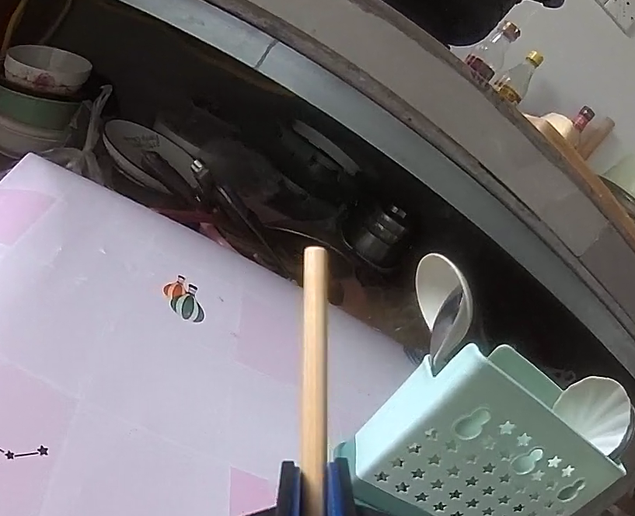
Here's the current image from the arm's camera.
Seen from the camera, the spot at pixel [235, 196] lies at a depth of 53.8 cm.
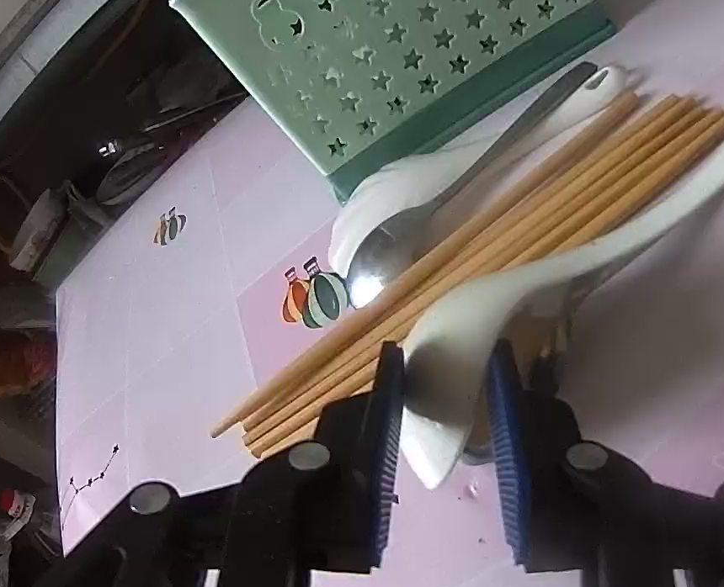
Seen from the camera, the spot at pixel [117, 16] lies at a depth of 74.6 cm.
